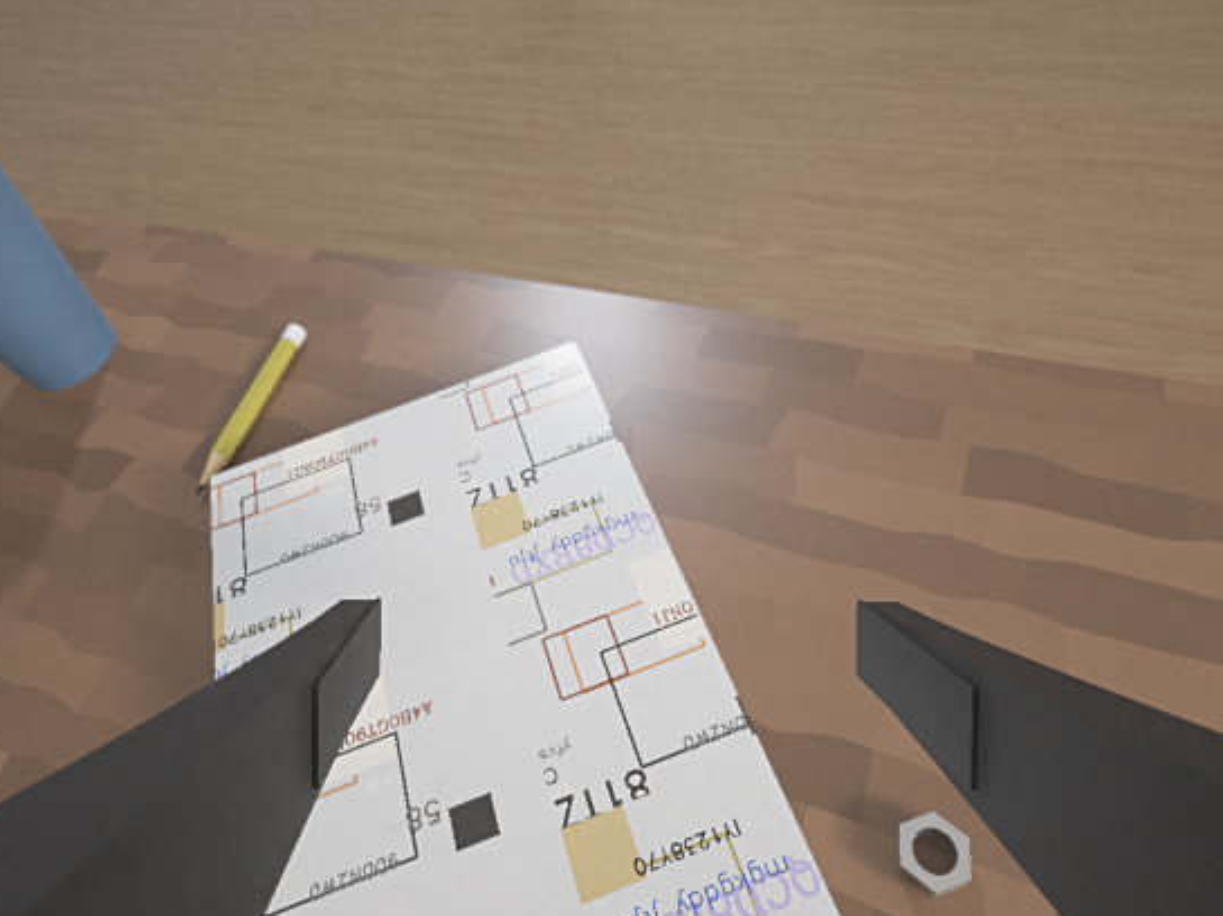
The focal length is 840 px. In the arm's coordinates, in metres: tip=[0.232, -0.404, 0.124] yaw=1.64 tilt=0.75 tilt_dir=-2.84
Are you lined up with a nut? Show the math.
Nut: at (950, 840)
Where the gripper would land if lowered straight down: (671, 781)
Gap right in the picture ≈ 0.066 m
Gap up in the picture ≈ -0.012 m
Picture right, in the arm's axes = (cos(yaw), sin(yaw)) = (cos(1.64), sin(1.64)) = (-0.069, 0.998)
Picture up, in the arm's axes = (-sin(yaw), cos(yaw)) = (-0.998, -0.069)
Move = gap right × picture right + gap up × picture up = 0.066 × (-0.069, 0.998) + (-0.012) × (-0.998, -0.069) = (0.007, 0.067) m
New position = tip + move = (0.232, -0.404) + (0.007, 0.067) = (0.239, -0.337) m
Distance to move = √(0.007² + 0.067²) = 0.067 m
Lined up (within 0.02 m)? 0.067 ≥ 0.02, so no
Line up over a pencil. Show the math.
Pencil: at (252, 402)
Where the gripper would land if lowered straight down: (671, 781)
Gap right in the picture ≈ -0.168 m
Gap up in the picture ≈ 0.168 m
Picture right, in the arm's axes = (cos(yaw), sin(yaw)) = (cos(1.64), sin(1.64)) = (-0.069, 0.998)
Picture up, in the arm's axes = (-sin(yaw), cos(yaw)) = (-0.998, -0.069)
Move = gap right × picture right + gap up × picture up = -0.168 × (-0.069, 0.998) + 0.168 × (-0.998, -0.069) = (-0.156, -0.179) m
New position = tip + move = (0.232, -0.404) + (-0.156, -0.179) = (0.076, -0.583) m
Distance to move = √((-0.156)² + (-0.179)²) = 0.237 m
Lined up before moving (within 0.02 m)? 0.237 ≥ 0.02, so no
